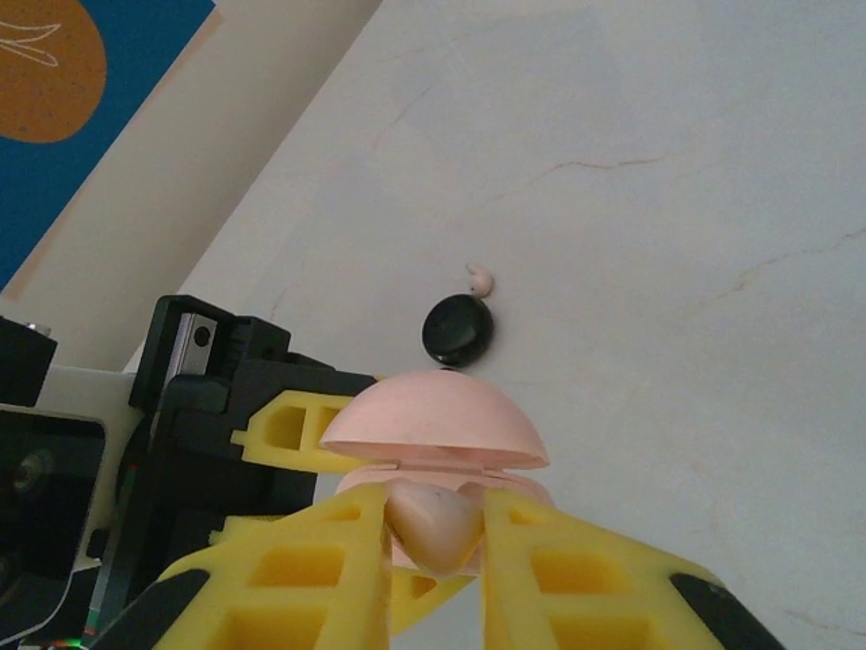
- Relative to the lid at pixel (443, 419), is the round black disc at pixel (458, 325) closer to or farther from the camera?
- farther
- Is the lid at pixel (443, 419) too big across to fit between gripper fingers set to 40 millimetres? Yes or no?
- no
